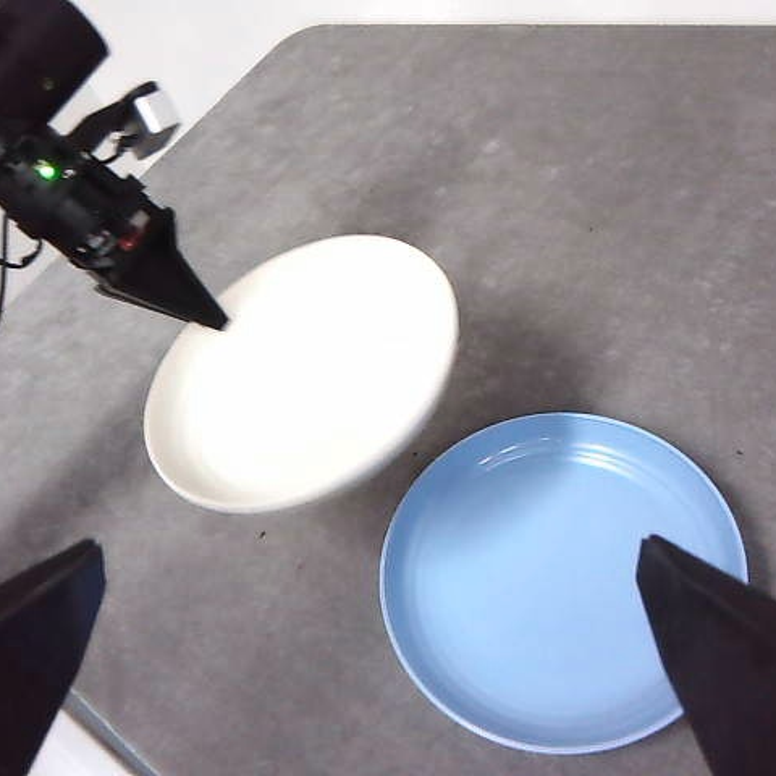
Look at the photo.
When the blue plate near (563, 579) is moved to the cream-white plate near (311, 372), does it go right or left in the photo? Left.
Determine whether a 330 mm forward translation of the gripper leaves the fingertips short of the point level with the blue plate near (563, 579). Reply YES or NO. NO.
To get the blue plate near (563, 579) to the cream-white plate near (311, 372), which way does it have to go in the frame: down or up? Up.
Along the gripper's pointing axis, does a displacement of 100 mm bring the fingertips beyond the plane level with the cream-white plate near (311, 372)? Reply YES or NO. NO.
